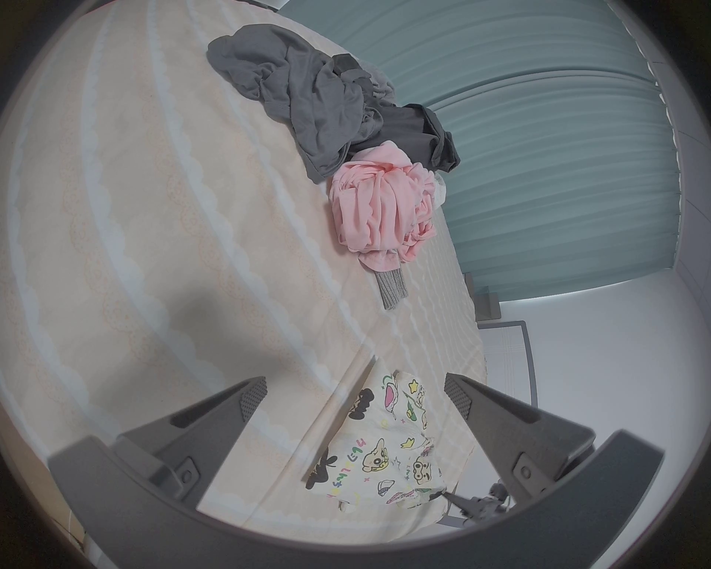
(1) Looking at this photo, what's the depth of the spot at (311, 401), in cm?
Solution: 17.6 cm
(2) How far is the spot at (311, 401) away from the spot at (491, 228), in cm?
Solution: 164.2 cm
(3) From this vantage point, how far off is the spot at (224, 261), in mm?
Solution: 133 mm
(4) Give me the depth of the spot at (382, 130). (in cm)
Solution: 24.9 cm
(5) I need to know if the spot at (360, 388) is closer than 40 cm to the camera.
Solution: yes
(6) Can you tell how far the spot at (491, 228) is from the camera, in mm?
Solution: 1265 mm
